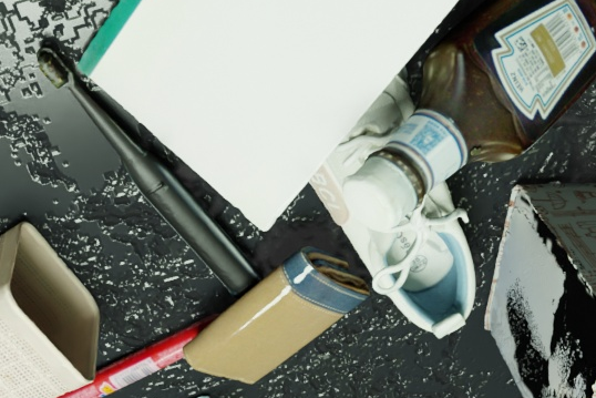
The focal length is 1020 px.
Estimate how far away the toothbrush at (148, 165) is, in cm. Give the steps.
Edges: (38, 48), (249, 288)
Real span across the view ≈ 20.2 cm
Span in pixels = √((249 - 38)² + (288 - 48)²) = 320 px
Depth = focal length · real span / span in pixels = 1020 · 20.2 / 320 = 64.4 cm
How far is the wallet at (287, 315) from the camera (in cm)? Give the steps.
Edges: (205, 374), (348, 263)
Real span across the view ≈ 12.5 cm
Span in pixels = √((348 - 205)² + (374 - 263)²) = 181 px
Depth = focal length · real span / span in pixels = 1020 · 12.5 / 181 = 70.4 cm
